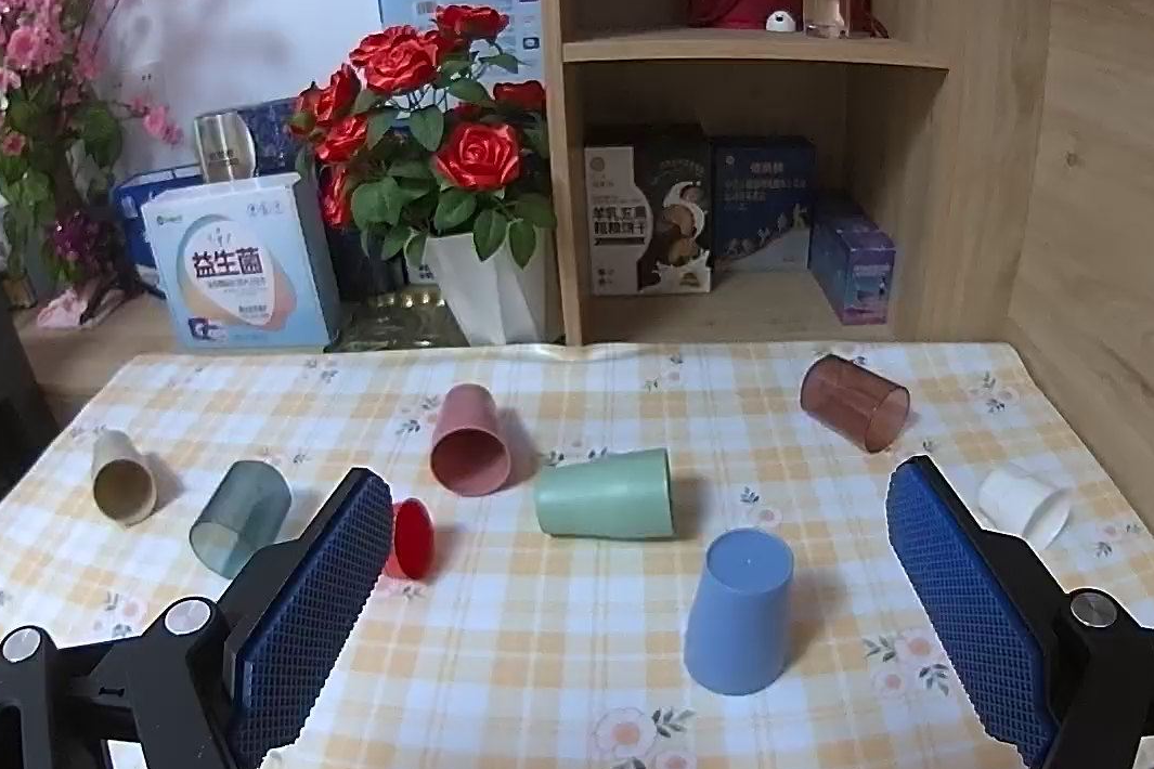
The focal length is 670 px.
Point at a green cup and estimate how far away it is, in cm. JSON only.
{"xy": [608, 496], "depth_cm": 48.9}
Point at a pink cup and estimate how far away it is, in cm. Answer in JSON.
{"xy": [472, 439], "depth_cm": 59.2}
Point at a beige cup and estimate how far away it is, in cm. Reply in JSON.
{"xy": [126, 474], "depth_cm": 51.5}
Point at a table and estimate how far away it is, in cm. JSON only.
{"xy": [1058, 415], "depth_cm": 62.1}
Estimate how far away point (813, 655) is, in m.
0.402
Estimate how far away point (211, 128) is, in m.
0.824
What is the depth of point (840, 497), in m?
0.546
